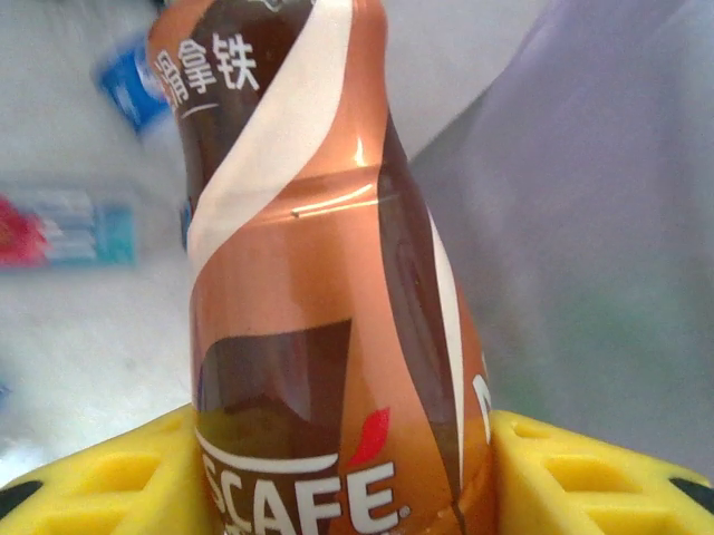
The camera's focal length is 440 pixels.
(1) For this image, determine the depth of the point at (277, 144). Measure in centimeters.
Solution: Its depth is about 6.5 centimeters.
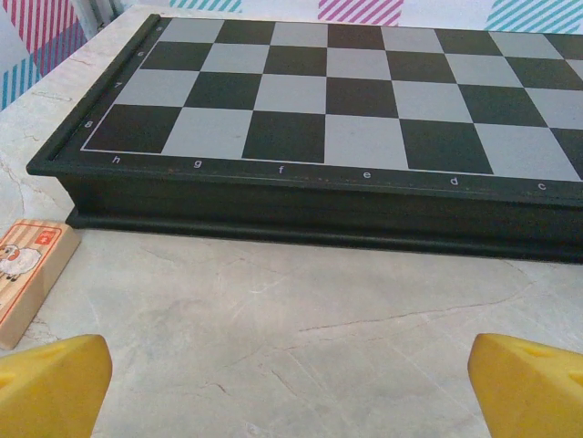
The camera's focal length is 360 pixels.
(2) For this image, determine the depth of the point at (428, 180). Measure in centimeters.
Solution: Its depth is about 16.3 centimeters.
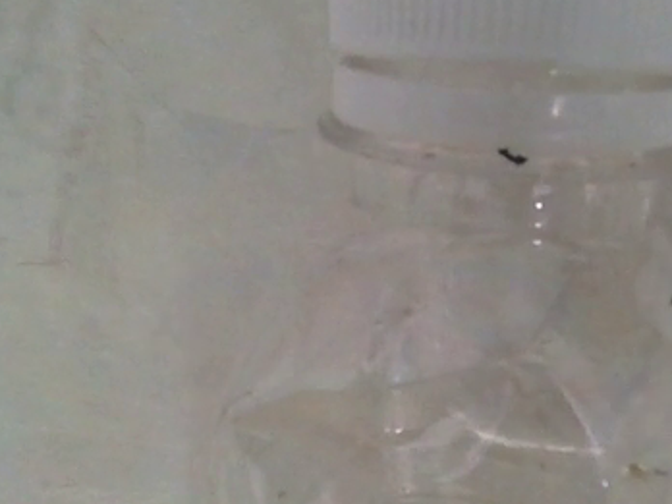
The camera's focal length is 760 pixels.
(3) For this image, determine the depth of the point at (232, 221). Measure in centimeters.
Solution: Its depth is about 14.0 centimeters.
